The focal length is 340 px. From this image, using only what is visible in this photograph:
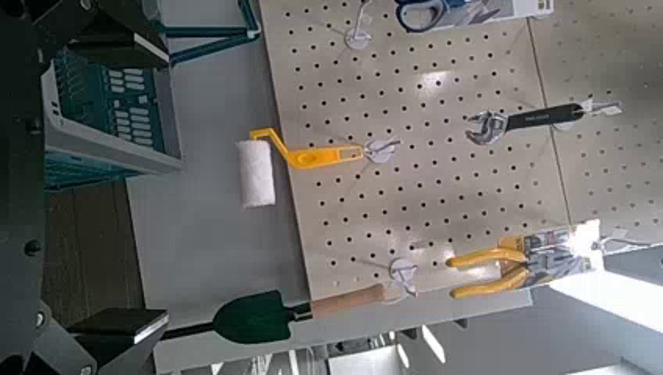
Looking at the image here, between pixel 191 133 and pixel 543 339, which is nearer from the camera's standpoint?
pixel 191 133

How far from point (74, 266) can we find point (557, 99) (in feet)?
2.267

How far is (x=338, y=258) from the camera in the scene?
48.8cm

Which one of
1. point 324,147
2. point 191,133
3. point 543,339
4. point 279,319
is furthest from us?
point 543,339

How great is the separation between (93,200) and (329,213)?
0.315m

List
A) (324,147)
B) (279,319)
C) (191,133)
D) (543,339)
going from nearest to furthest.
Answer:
(279,319) < (324,147) < (191,133) < (543,339)

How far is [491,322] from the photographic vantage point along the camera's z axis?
1.672 m

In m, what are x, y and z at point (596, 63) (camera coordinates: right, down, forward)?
(0.401, -0.193, 0.510)

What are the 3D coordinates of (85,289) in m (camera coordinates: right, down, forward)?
(-0.300, 0.122, 0.405)

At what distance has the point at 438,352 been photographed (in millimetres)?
1677

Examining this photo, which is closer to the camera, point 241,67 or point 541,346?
point 241,67

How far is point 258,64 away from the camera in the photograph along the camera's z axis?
539mm

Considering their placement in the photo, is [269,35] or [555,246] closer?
[555,246]

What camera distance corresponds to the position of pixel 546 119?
414 millimetres

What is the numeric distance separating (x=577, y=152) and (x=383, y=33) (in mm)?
342

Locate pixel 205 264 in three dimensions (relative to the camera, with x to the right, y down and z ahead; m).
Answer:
(-0.199, 0.118, 0.526)

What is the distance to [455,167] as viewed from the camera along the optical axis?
49.9cm

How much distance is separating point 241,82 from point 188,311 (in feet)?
1.217

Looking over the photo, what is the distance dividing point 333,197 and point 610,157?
0.422m

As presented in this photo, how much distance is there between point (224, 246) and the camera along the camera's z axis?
20.78 inches

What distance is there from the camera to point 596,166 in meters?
0.504

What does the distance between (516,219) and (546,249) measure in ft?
0.310

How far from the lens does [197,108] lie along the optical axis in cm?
53.4
